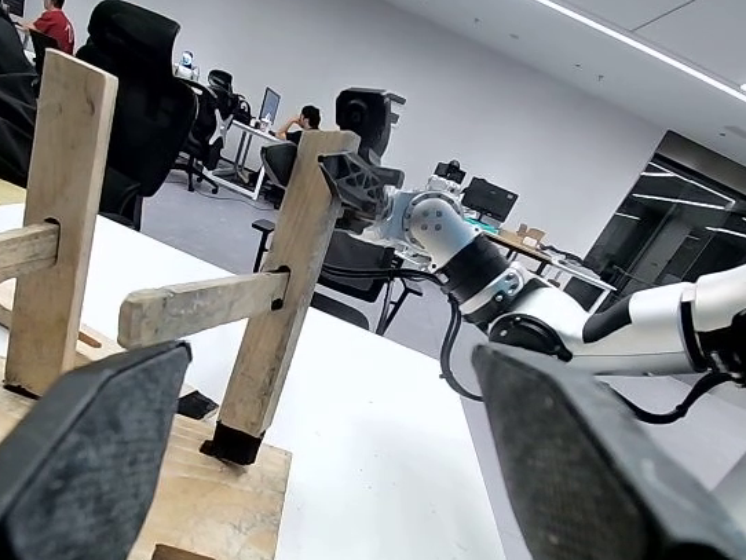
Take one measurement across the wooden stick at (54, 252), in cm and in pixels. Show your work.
Actual size ≈ 21.6 cm
Edge pixels: (35, 392), (82, 63)
Apparent size = √((82 - 35)² + (392 - 63)²) = 332 px
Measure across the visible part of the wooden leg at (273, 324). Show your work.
Actual size ≈ 24.2 cm
Edge pixels: (231, 460), (334, 133)
Apparent size = √((334 - 231)² + (460 - 133)²) = 343 px
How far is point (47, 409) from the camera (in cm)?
6.0
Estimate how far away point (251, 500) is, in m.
0.302
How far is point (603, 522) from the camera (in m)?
0.054
